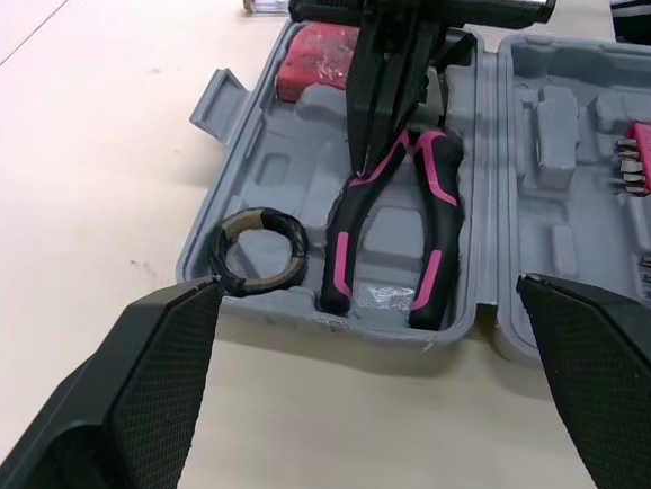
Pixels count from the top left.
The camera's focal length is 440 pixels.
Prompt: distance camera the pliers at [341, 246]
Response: 18 centimeters, roughly.

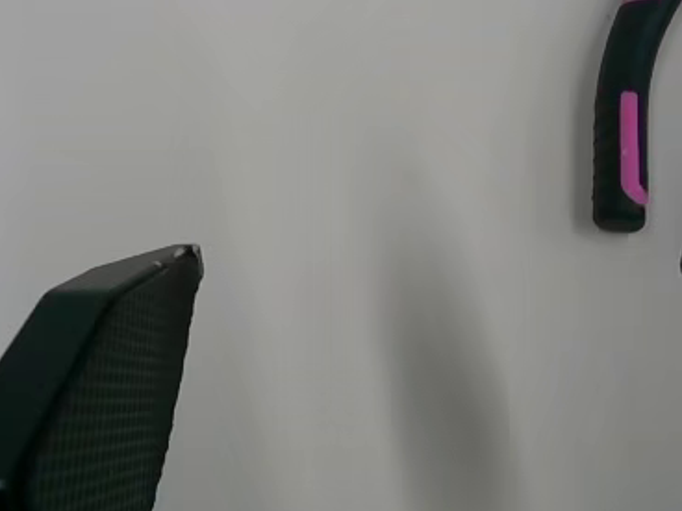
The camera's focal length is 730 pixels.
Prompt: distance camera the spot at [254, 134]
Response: 20 centimeters, roughly.

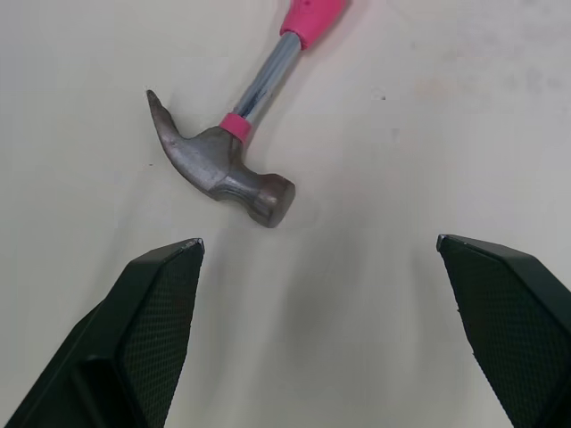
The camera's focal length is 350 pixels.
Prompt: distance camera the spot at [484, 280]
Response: 8 centimeters, roughly.

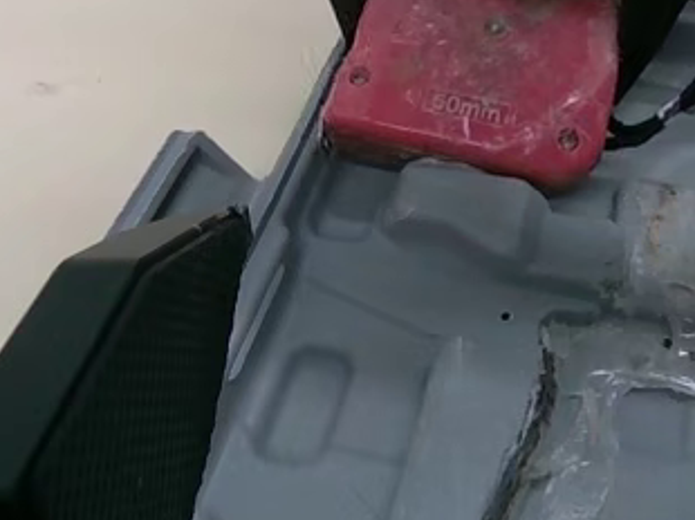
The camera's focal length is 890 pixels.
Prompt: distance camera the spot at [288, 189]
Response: 18 centimeters, roughly.

